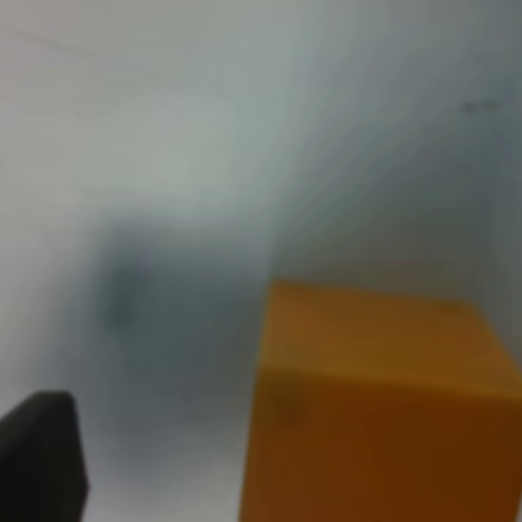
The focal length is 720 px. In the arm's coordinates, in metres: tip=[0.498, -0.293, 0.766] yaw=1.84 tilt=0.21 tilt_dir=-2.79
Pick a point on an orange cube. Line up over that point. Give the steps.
Orange cube: pixel (383, 415)
Spot straight below the gripper: (330, 424)
Gap right in the image ≈ 0.006 m
Gap up in the image ≈ 0.013 m
Image right, in the arm's axes = (cos(yaw), sin(yaw)) = (cos(1.84), sin(1.84)) = (-0.266, 0.964)
Image up, in the arm's axes = (-sin(yaw), cos(yaw)) = (-0.964, -0.266)
Move = gap right × image right + gap up × image up = 0.006 × (-0.266, 0.964) + 0.013 × (-0.964, -0.266) = (-0.014, 0.002) m
Goal = tip + move = (0.498, -0.293) + (-0.014, 0.002) = (0.484, -0.291) m
Length of the move = √((-0.014)² + 0.002²) = 0.014 m
Lined up before the move (within 0.02 m)? 0.014 < 0.02, so yes
